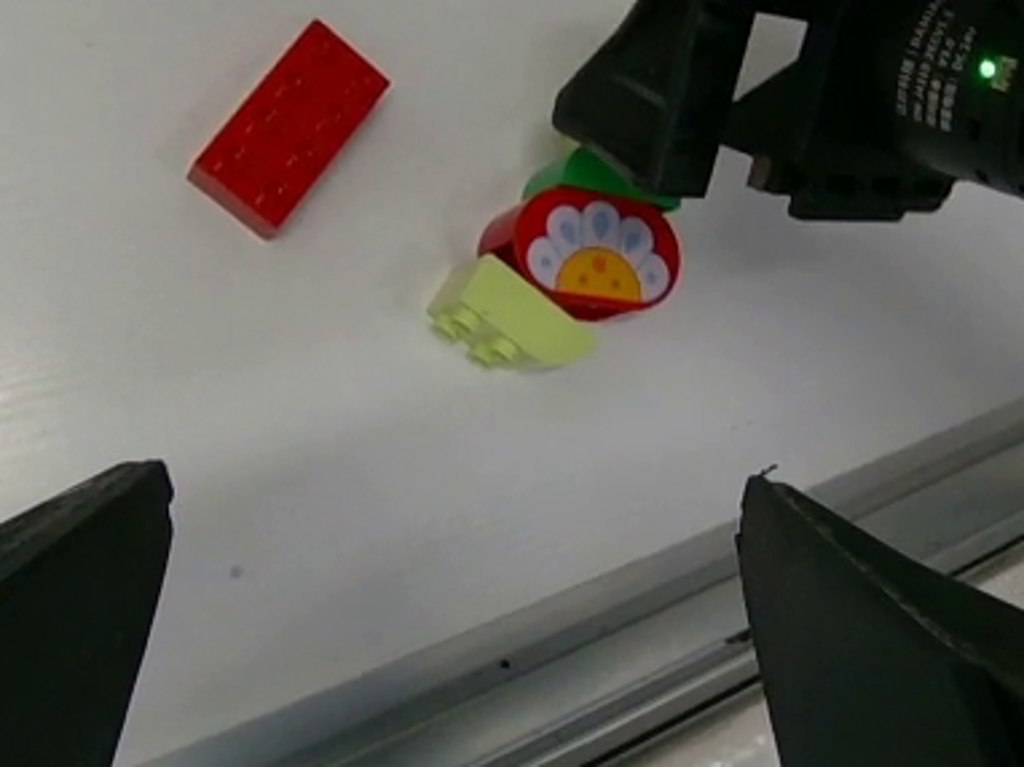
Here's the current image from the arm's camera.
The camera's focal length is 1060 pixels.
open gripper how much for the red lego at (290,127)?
Roughly 3.1 cm

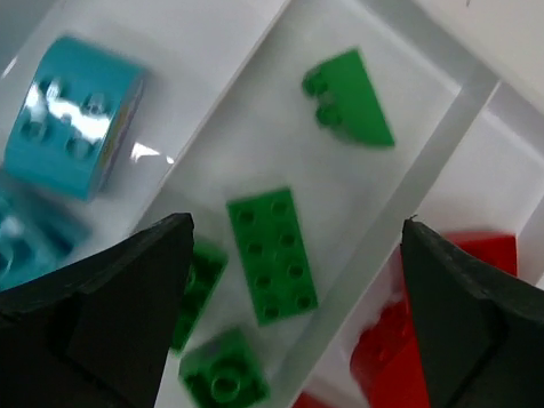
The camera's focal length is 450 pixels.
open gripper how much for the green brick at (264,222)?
Roughly 2.9 cm

